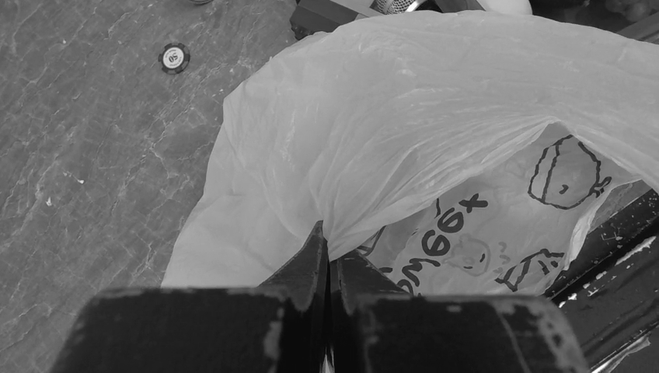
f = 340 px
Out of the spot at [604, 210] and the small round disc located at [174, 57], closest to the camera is the spot at [604, 210].
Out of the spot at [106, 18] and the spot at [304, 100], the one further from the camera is the spot at [106, 18].
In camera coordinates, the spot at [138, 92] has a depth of 15.9 inches.
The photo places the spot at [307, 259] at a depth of 3.9 inches.
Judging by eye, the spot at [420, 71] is 5.2 inches from the camera.
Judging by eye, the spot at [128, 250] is 15.0 inches from the camera.
